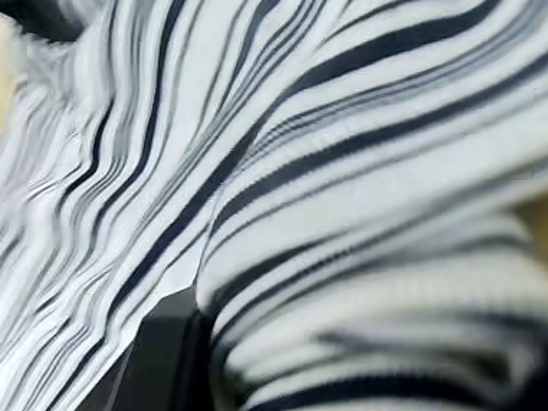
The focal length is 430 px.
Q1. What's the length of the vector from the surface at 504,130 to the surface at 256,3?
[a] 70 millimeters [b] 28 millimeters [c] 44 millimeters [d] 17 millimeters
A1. a

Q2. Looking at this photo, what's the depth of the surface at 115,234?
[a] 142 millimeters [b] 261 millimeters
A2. a

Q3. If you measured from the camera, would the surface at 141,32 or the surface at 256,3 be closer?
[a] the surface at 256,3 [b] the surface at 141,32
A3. a

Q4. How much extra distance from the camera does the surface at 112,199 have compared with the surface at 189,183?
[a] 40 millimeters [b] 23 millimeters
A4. b

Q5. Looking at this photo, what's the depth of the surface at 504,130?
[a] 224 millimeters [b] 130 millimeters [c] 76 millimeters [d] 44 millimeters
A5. c

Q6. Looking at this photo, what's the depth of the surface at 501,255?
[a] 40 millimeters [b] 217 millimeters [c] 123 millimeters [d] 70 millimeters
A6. d

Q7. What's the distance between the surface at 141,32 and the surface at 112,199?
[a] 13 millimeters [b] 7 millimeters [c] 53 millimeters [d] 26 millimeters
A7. c

